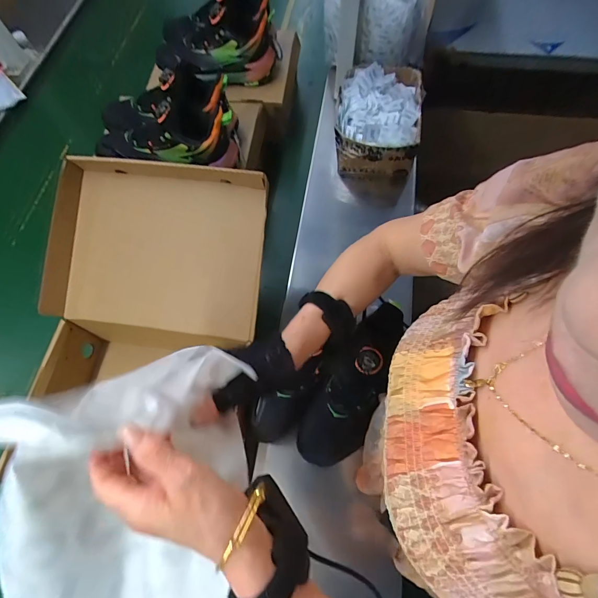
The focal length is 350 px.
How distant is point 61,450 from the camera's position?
10.11 inches

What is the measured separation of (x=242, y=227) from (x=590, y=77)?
3.511 ft

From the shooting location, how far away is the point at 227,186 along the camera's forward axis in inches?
22.25

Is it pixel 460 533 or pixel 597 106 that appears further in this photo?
pixel 597 106

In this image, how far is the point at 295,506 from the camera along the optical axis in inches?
29.19

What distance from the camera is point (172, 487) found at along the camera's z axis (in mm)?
235

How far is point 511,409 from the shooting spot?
0.203 metres

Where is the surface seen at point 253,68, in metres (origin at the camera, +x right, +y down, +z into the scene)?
(-0.095, -0.487, 0.744)

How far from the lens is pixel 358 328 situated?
0.530m

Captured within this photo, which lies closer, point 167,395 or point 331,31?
point 167,395

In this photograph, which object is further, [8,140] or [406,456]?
[8,140]

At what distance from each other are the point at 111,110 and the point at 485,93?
94.0 centimetres

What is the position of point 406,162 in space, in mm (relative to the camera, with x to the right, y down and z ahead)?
(227, -289, 747)

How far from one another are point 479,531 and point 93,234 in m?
0.616

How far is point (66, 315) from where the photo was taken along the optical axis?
1.875 feet

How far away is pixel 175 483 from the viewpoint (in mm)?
236

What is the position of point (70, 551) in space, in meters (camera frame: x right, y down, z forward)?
(-0.197, 0.218, 0.304)

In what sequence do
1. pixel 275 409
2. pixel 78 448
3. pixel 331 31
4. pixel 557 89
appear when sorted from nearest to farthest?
pixel 78 448, pixel 275 409, pixel 331 31, pixel 557 89

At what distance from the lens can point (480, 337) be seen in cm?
24.0

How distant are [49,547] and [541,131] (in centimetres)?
145.2

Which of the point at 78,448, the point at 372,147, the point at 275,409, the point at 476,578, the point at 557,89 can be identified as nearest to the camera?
the point at 476,578

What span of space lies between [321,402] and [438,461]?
293 mm

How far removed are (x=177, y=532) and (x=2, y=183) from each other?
102.6 centimetres
